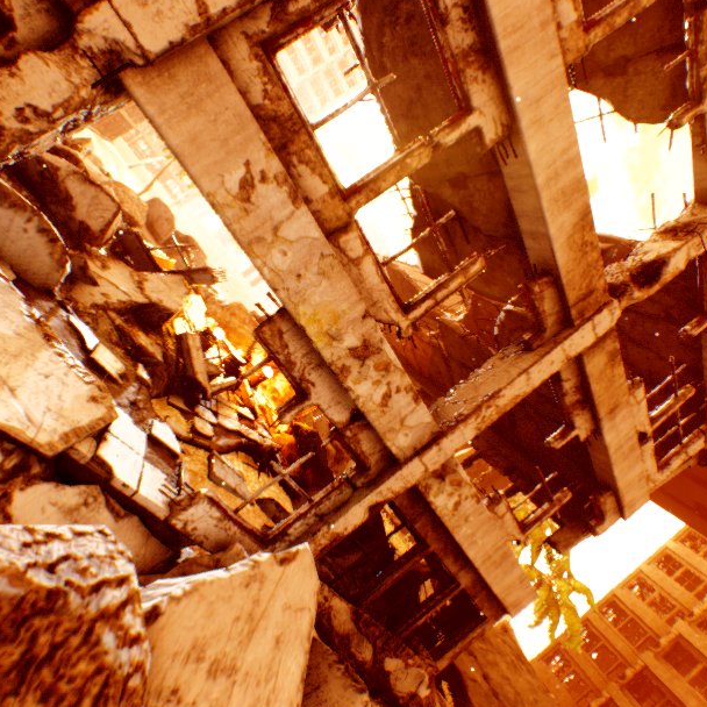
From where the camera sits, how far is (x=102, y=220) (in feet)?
22.7

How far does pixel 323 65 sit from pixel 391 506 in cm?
7170

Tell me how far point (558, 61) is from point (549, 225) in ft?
5.19

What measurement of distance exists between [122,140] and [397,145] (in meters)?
65.0

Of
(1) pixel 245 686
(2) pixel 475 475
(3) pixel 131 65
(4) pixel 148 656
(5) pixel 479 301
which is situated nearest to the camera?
(4) pixel 148 656

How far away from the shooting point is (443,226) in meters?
6.82

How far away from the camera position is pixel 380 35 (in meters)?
4.73

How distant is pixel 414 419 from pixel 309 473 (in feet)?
20.7

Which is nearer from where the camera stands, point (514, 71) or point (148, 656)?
point (148, 656)

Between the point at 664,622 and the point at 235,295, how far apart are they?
2625 inches

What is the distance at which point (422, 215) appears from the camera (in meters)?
7.21

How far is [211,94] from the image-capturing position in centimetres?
278

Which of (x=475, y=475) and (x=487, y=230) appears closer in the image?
(x=487, y=230)

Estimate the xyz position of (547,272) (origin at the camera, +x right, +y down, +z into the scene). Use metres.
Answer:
(2.50, -1.05, 4.84)

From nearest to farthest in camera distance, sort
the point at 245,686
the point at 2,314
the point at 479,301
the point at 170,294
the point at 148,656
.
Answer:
the point at 148,656
the point at 245,686
the point at 2,314
the point at 170,294
the point at 479,301

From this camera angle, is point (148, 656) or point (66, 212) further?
point (66, 212)

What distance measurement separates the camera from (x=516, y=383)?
5.01m

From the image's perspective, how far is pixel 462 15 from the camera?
10.9 ft

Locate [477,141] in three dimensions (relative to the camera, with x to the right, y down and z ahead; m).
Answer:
(1.29, -2.21, 3.86)

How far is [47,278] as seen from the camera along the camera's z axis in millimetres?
4842

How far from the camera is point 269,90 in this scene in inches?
118

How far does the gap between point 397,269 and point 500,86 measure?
16102mm

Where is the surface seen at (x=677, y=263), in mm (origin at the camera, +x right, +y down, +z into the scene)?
(4597, -1283, 5340)
